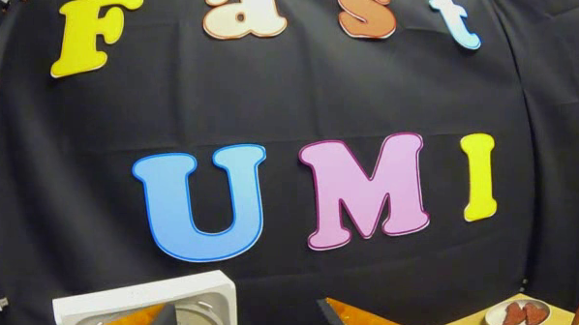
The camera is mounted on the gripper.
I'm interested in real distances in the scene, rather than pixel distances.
The straight-line distance between point column 256, row 150 and point column 297, row 204 is 18.4 centimetres.
Measured from the camera, point column 256, row 150 is 76.3 centimetres away.
From the lens, point column 439, row 138 is about 83.7 centimetres away.
Straight-line distance, point column 257, row 305 to point column 33, row 95: 92.4 centimetres.
Point column 289, row 247 has a depth from the camera of 74.4 centimetres.
Out of point column 449, row 60 and point column 297, row 204, the one further from the camera is point column 449, row 60.
Seen from the camera, point column 257, row 305 lies at a depth of 71.2 centimetres.
The camera depth at point column 33, row 95 is 65.1 centimetres.
